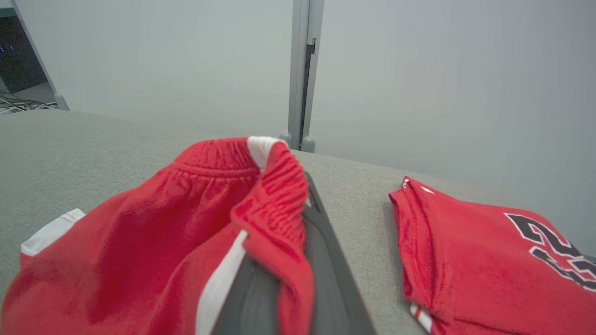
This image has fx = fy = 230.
[request] Distance, the spot at (68, 92) to the jersey located at (475, 251) in m? No need to be exact. Answer in JSON.
[reply] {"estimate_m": 1.28}
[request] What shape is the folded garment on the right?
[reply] Roughly rectangular
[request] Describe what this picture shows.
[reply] A dark gripper is at a red garment with white trim on a grey surface, with another red garment folded to the right and pale panels behind.
[request] which is deeper the spot at (517, 184) or the jersey located at (475, 251)
Answer in JSON.
[reply] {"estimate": "spot at (517, 184)"}
[request] What is the depth value of the spot at (57, 178) in m? No need to be exact. Answer in JSON.
[reply] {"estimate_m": 0.28}
